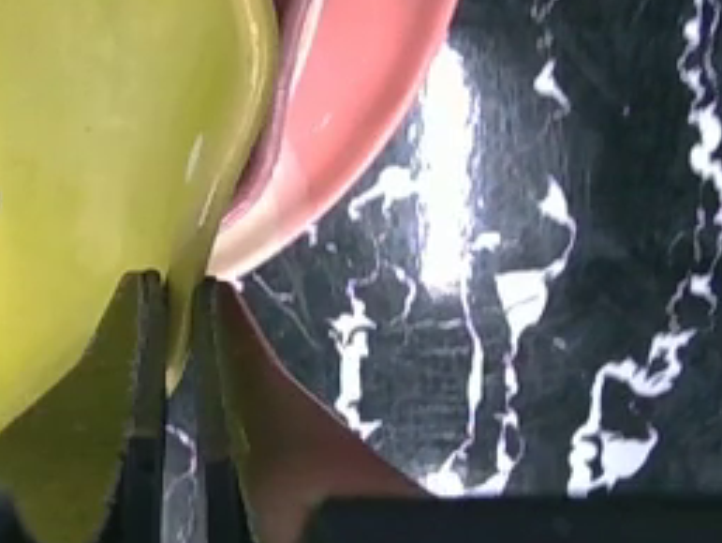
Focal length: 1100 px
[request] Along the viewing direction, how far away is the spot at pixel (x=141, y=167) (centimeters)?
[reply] approximately 15.9 cm
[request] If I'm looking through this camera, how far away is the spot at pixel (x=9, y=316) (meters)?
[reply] approximately 0.188 m
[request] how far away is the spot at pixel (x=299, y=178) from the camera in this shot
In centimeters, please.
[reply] approximately 24.0 cm
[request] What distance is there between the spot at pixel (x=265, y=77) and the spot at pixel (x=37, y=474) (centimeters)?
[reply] approximately 7.1 cm
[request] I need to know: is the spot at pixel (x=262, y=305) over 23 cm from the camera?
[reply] yes
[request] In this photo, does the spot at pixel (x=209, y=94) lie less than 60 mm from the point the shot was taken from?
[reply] no
